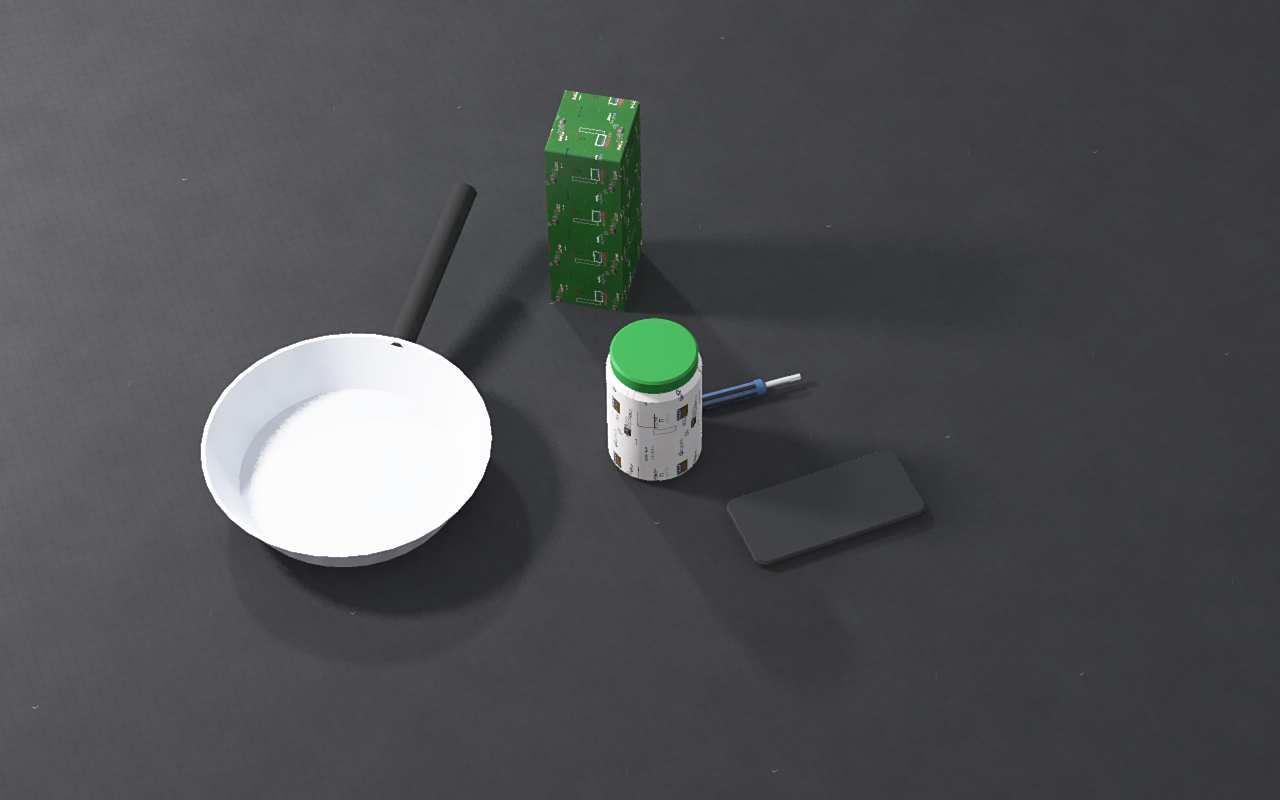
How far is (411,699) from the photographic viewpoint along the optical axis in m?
2.536

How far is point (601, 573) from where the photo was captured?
2.616 meters

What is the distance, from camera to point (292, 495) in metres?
2.667

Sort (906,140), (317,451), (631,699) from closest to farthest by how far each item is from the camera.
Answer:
(631,699) < (317,451) < (906,140)

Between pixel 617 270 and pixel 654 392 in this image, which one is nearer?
pixel 654 392

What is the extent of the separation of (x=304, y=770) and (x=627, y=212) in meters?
0.569

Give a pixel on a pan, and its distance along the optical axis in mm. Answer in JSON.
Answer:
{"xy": [353, 434], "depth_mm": 2709}

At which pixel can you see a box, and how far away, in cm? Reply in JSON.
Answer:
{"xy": [594, 200], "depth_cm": 270.3}

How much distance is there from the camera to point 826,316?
9.176ft

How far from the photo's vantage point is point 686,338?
2.613 m

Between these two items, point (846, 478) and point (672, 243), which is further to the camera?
point (672, 243)

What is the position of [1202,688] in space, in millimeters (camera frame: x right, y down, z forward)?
(445, 228, 2536)

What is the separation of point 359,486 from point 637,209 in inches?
13.83

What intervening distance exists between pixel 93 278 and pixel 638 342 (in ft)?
1.756

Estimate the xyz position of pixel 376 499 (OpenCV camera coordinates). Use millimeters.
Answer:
(-219, 83, 2663)

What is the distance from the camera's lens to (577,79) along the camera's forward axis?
299.3 centimetres

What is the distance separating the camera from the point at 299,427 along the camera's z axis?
106.89 inches

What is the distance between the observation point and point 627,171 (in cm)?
270.4

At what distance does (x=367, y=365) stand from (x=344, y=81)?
1.233 ft
